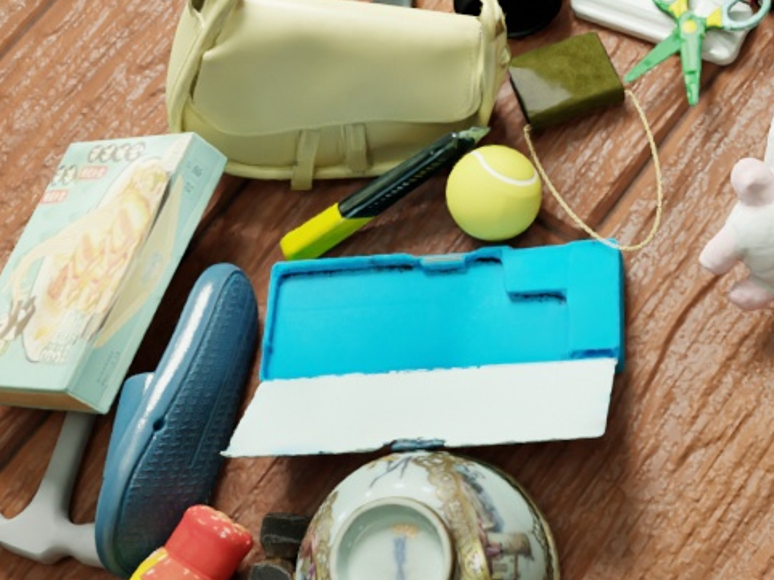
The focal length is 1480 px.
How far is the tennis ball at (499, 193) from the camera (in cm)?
101.4
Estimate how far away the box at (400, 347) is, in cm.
96.6
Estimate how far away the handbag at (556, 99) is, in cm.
103.1
